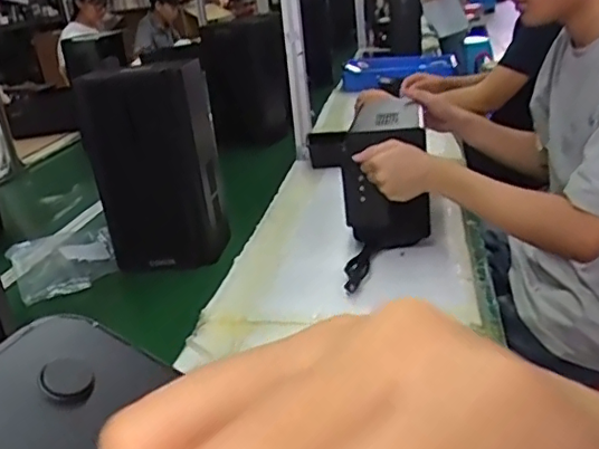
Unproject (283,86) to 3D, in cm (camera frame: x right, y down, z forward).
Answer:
(-4.2, -36.0, 165.3)

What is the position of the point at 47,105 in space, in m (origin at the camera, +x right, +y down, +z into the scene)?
(-0.896, -0.423, 2.256)

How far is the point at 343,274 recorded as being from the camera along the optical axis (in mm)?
1010

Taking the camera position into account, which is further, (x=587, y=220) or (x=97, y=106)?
(x=97, y=106)

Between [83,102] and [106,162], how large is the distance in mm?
107

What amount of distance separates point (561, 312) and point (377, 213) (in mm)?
343

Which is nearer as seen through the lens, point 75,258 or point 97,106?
point 97,106

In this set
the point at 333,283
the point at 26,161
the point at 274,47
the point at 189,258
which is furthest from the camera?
the point at 26,161

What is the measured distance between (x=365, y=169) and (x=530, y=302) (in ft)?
1.21

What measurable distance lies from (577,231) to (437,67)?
62.36 inches

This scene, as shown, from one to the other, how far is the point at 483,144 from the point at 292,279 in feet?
1.98

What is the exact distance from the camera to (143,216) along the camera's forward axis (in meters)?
1.10

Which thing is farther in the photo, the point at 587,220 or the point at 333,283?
the point at 333,283

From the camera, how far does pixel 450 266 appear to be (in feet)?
3.36

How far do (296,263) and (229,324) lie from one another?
0.627 feet

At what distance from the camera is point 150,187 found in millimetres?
1071

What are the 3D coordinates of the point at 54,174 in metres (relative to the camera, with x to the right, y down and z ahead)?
(-0.774, -0.157, 2.001)

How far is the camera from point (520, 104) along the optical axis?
154.6cm

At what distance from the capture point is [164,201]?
1072mm

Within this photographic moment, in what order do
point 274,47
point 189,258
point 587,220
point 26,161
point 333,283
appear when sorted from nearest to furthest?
point 587,220 < point 333,283 < point 189,258 < point 274,47 < point 26,161

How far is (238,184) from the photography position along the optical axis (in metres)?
1.81

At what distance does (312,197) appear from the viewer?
4.936 feet

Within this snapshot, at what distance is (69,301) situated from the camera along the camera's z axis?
3.525 ft
